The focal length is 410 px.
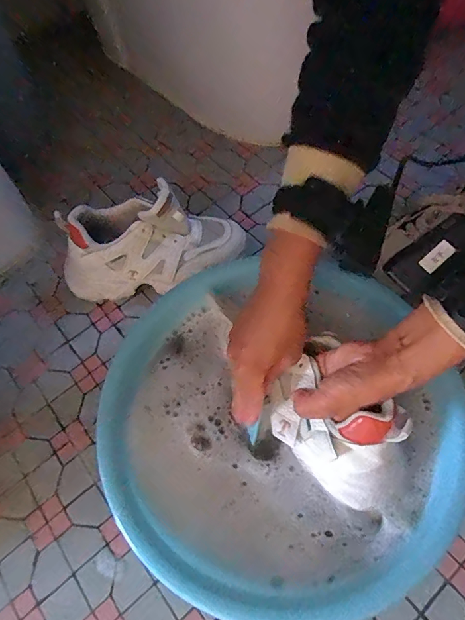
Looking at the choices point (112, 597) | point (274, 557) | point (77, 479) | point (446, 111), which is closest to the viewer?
point (446, 111)

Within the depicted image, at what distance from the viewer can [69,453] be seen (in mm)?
490

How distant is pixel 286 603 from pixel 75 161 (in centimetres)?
63.4

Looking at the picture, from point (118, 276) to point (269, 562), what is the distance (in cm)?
37.4

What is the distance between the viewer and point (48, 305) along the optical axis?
1.969 ft

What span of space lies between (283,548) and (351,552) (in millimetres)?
58

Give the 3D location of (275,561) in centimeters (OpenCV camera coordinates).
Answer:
(3.7, 21.6, 34.9)

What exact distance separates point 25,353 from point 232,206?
0.383 m

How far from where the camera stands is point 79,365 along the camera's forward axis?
21.53 inches

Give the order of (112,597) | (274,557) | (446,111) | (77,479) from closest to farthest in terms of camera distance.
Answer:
(446,111), (274,557), (112,597), (77,479)

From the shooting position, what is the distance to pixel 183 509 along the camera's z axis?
368 millimetres

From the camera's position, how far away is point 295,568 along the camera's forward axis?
0.345m

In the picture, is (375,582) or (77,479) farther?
(77,479)

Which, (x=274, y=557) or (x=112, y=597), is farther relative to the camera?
(x=112, y=597)

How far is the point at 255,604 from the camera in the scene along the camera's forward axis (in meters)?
0.327

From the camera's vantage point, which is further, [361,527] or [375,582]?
[361,527]

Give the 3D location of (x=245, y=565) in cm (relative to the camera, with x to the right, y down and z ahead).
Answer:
(1.1, 21.8, 34.8)

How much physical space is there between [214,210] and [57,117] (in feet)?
0.874

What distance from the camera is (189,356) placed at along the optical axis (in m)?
0.455

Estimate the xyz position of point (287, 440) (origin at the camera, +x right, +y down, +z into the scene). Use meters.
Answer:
(0.053, 0.124, 0.386)

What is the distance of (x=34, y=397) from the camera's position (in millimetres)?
525

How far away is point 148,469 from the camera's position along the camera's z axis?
1.243ft

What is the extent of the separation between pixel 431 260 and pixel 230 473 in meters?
0.259
